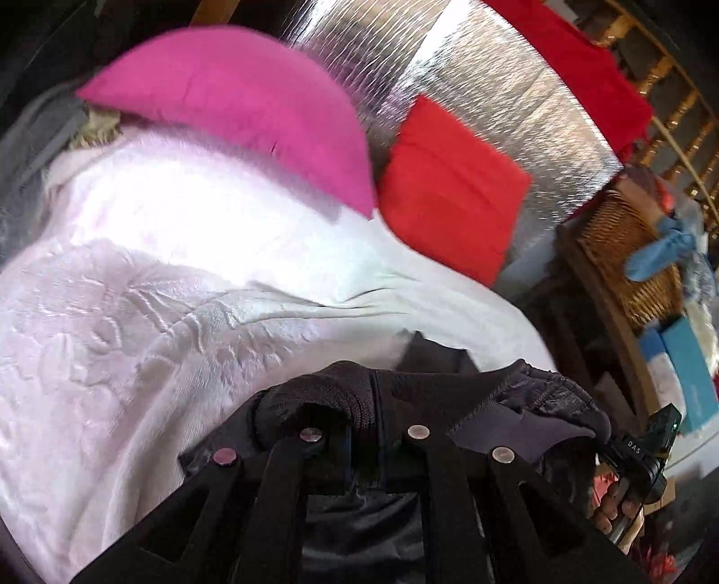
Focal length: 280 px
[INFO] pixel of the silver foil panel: column 494, row 90
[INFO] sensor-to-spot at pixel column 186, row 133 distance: 219 mm.
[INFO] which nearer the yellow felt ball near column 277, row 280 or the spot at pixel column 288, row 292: No yellow felt ball in view.
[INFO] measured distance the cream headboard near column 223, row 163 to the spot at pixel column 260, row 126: No cream headboard in this image.
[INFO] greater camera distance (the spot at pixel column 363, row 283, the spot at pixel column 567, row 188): The spot at pixel column 567, row 188.
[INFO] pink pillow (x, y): column 243, row 103
